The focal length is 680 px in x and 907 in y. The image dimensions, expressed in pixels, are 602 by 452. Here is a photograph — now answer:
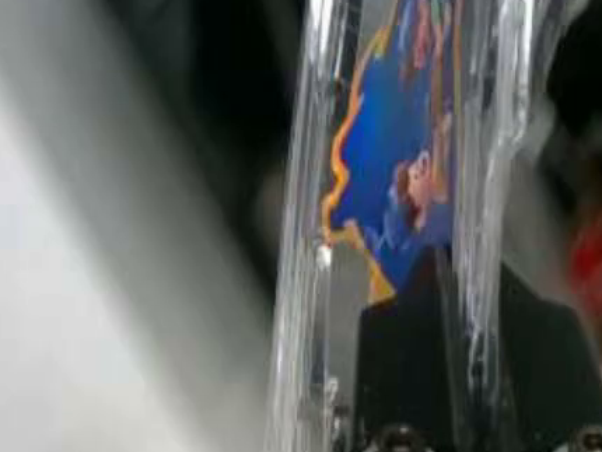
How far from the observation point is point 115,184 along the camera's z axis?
888 millimetres

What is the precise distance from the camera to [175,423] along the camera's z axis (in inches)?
32.51

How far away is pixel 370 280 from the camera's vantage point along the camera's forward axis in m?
0.15

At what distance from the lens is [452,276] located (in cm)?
12.2

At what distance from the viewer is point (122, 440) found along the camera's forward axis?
0.81m

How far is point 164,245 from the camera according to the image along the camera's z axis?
918 millimetres
